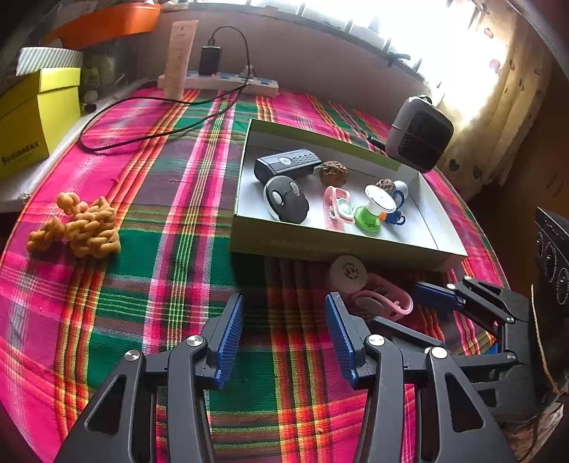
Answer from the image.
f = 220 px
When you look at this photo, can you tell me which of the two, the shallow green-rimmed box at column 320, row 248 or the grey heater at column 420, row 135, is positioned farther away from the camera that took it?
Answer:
the grey heater
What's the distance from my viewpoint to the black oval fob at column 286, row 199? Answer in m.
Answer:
approximately 0.162 meters
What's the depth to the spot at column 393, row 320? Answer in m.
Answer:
approximately 0.141 meters
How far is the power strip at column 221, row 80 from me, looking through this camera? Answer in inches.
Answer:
approximately 13.0 inches
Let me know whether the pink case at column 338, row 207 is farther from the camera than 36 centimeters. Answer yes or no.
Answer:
no
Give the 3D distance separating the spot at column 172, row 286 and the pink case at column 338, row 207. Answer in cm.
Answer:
approximately 13.4 centimeters
